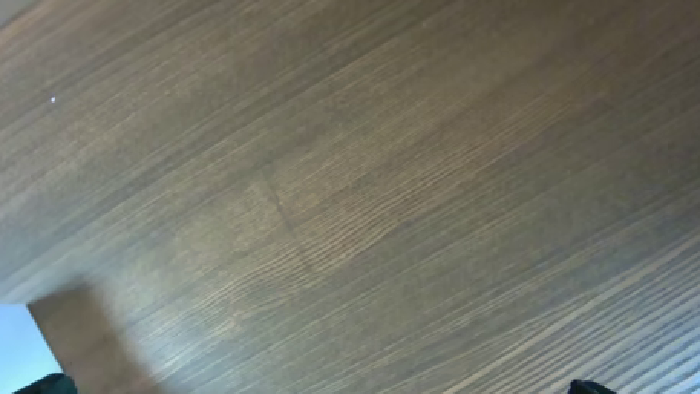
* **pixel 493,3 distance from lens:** 0.425m
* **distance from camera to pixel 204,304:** 0.396m
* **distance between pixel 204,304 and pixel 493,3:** 0.344m
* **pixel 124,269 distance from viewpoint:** 0.410m
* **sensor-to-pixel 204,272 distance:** 0.402m
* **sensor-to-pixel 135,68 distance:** 0.452m
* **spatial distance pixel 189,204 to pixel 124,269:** 0.078m
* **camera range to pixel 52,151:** 0.443m
